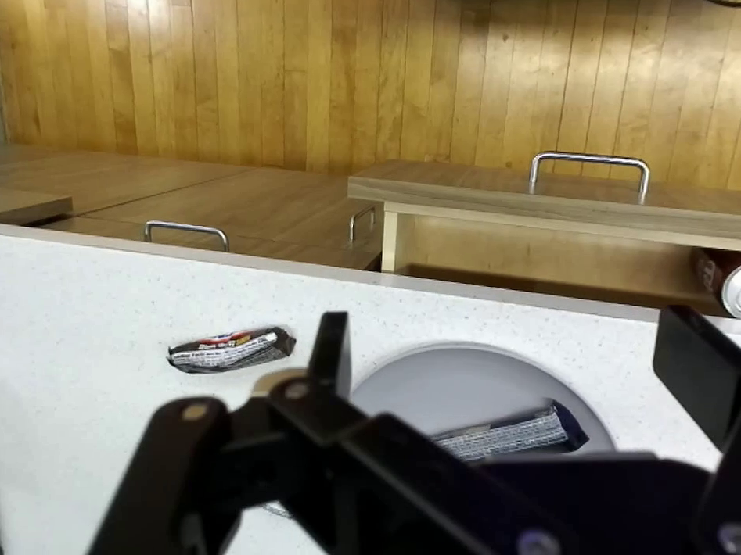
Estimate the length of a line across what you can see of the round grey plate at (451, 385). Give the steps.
Real size ≈ 19.0 cm
Opposite edges: (365, 379), (586, 404)
Size in pixels = √((586 - 365)² + (404 - 379)²) = 222 px
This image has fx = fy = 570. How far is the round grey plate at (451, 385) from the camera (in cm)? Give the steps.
Distance from the camera = focal length × real size / size in pixels = 570 × 19.0 / 222 = 48.8 cm
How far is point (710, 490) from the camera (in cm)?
7.9
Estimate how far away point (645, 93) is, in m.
1.157
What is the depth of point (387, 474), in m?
0.086
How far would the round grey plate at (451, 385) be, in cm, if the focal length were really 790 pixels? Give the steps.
Distance from the camera = focal length × real size / size in pixels = 790 × 19.0 / 222 = 67.6 cm
